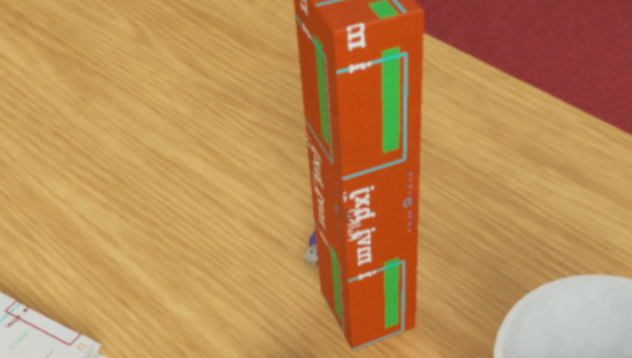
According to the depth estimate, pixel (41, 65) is 25.8 inches from the camera.
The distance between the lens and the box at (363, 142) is 13.9 inches.
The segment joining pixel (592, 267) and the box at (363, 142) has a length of 7.7 inches.
